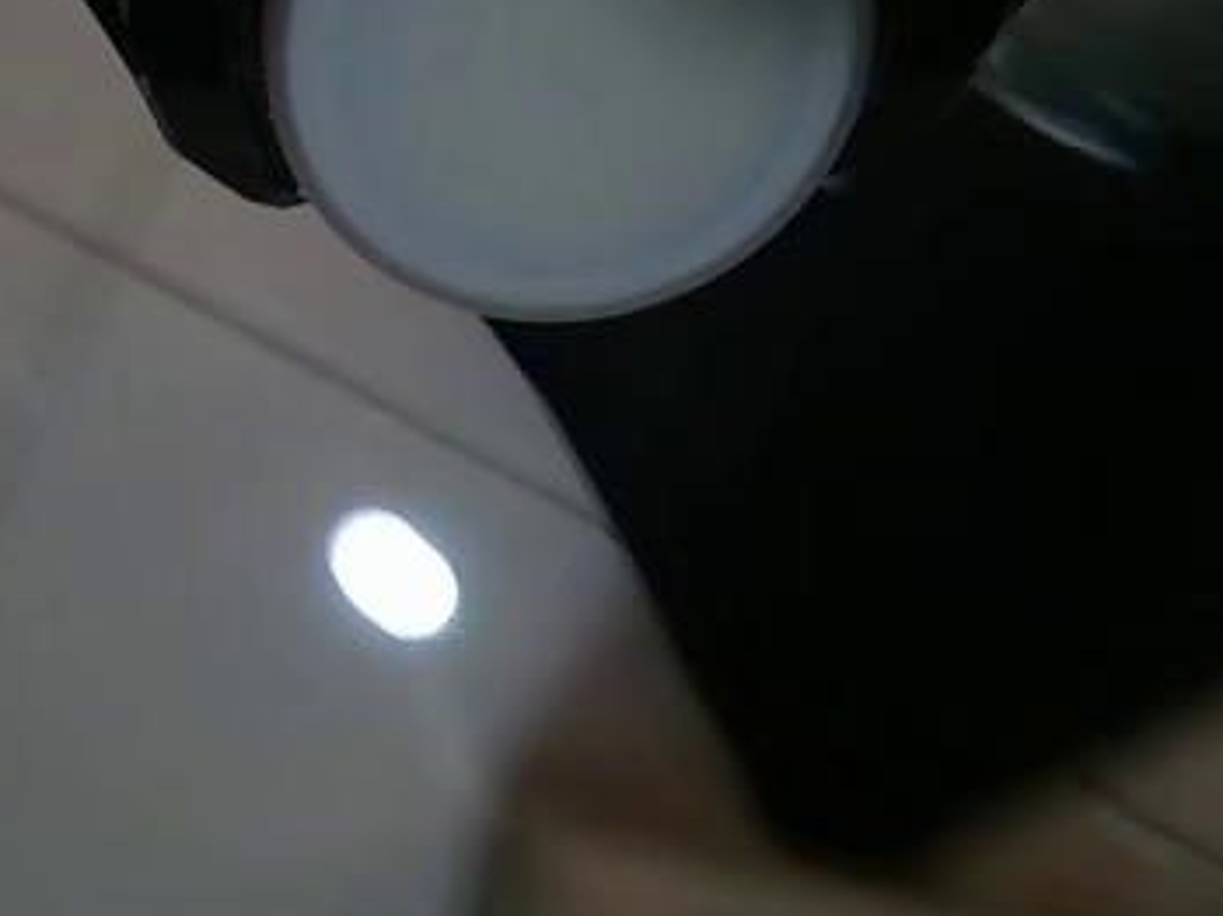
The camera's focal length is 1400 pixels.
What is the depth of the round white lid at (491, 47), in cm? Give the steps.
Actual size ≈ 3.2 cm
Edge pixels: (274, 47), (868, 47)
Size in the image = 868 − 274 = 594 px
Depth = focal length × actual size ÷ size in the image = 1400 × 3.2 ÷ 594 = 7.5 cm
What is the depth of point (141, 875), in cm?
79.4
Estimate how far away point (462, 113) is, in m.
0.078
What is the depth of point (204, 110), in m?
0.090
